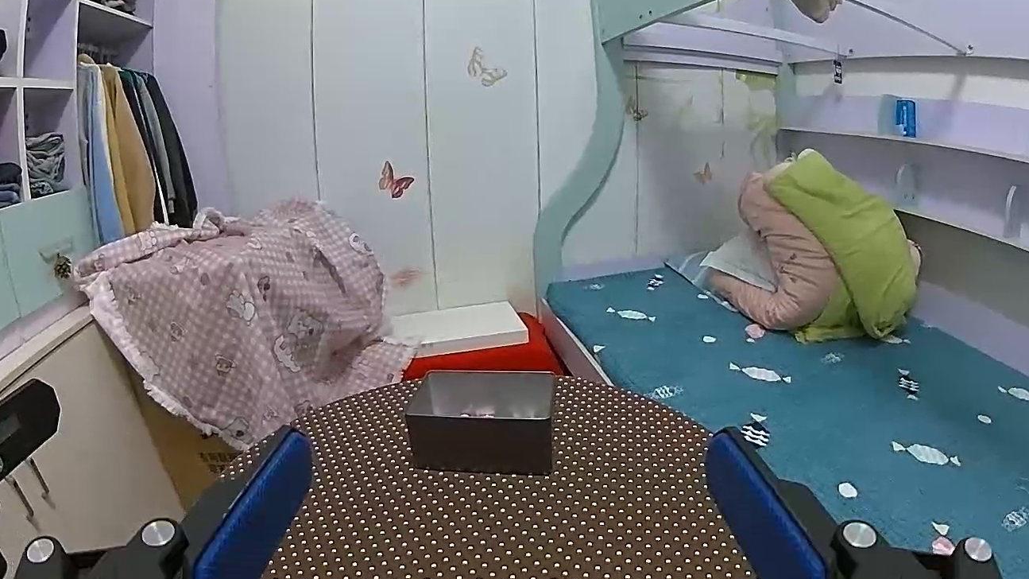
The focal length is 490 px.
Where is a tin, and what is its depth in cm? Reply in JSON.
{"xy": [481, 434], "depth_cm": 45.2}
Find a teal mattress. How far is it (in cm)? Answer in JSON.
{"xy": [826, 394], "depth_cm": 98.9}
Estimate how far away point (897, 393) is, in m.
0.923
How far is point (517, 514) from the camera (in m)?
0.410
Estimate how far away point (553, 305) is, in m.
1.721
